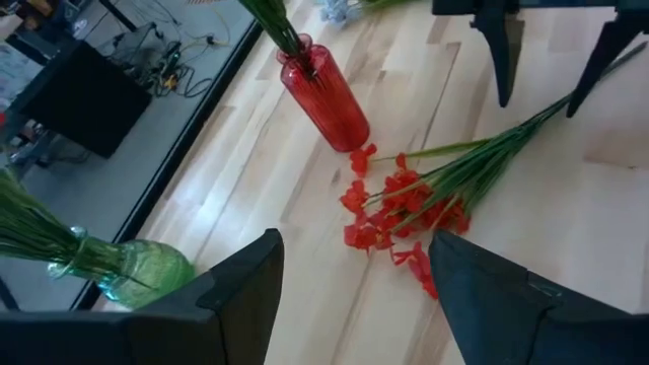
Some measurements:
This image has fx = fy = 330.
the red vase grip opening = 4.8 centimeters.
